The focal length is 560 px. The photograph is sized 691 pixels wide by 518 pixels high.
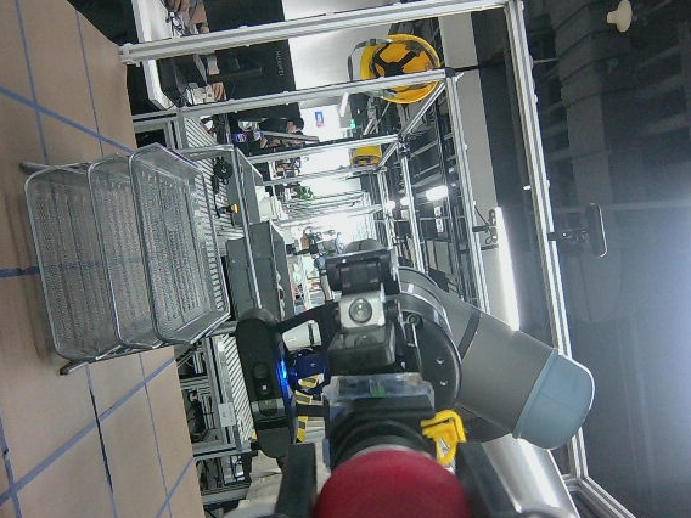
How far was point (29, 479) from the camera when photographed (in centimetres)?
64.9

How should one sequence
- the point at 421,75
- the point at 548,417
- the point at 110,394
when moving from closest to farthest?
the point at 548,417, the point at 110,394, the point at 421,75

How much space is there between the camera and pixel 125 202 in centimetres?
76.9

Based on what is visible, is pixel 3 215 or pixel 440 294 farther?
pixel 3 215

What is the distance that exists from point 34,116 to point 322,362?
71.1 centimetres

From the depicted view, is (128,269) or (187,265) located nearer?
(128,269)

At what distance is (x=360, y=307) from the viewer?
0.723 ft

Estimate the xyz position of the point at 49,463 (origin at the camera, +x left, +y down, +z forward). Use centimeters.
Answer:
(37.2, 25.7, 69.7)

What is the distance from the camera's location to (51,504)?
685 mm

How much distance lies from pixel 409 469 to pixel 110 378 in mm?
916

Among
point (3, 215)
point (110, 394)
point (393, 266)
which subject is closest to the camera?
point (393, 266)

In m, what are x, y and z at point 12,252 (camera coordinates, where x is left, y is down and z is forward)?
(0.414, -0.008, 0.698)

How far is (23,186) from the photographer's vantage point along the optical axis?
0.751 m

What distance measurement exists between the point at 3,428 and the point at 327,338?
0.500m

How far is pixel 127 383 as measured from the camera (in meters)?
1.001

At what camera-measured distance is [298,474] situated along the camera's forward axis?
0.132 meters

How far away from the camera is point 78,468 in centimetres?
77.0

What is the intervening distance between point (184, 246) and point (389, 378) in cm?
74.9

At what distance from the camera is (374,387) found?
18.6 centimetres

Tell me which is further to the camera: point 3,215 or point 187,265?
point 187,265

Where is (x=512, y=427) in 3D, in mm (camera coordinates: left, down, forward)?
(-126, 127, 424)

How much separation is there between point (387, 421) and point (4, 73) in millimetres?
801

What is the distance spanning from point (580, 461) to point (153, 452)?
0.938 metres
